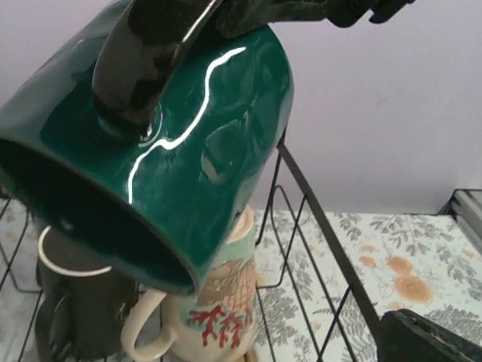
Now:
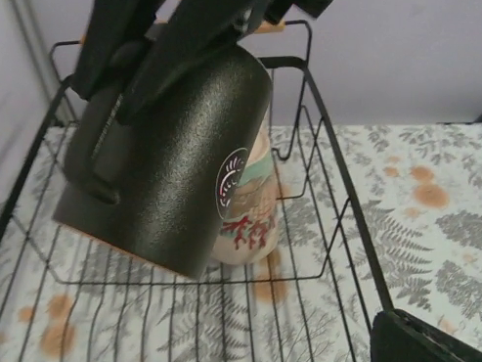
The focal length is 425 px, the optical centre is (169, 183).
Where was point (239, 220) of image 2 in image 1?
[210, 310]
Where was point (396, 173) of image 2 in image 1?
[373, 263]
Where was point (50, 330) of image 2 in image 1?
out of view
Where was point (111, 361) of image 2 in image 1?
out of view
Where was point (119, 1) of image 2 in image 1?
moved
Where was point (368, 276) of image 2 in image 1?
out of view
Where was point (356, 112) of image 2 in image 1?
[322, 199]
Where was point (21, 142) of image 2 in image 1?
out of view
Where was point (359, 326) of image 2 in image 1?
out of view
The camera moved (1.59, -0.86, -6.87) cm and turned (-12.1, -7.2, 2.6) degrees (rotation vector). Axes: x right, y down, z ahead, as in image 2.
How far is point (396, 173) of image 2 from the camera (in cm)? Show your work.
Match in image 1: (373, 263)
Lens distortion: small
Without the rotation = (373, 263) rotated by (12.1, 7.2, -2.6) degrees = (441, 164)
Shift in x = 441 - 396 = 45 px
Pixels from centre = 441 - 169 = 272 px
Depth = (focal length × move right - pixels from centre × move ahead) / shift = (425 × 1.59 - 272 × (-6.87)) / 45 = (675.75 - (-1868.64)) / 45 = 2544.39 / 45 = 56.5 cm
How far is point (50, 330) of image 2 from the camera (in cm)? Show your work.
Match in image 1: out of view, so can't triangulate
Estimated depth ≈ 46.8 cm
